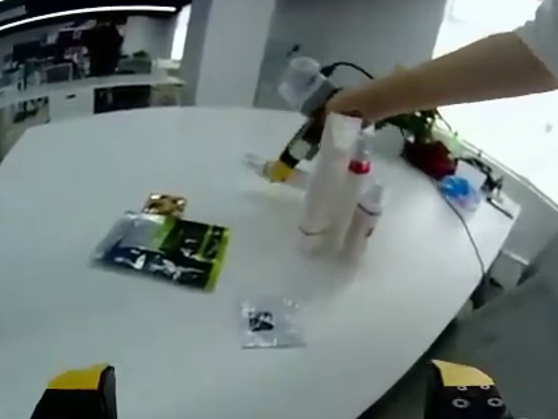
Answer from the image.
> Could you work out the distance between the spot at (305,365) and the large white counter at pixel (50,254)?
32.7 cm
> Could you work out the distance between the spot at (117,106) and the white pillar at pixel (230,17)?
149.0 cm
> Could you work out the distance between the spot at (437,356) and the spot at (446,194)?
71.5 cm
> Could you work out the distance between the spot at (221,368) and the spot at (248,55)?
302.6 cm
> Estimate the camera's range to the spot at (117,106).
251.1 cm
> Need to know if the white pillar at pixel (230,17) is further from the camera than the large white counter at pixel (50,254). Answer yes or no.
yes
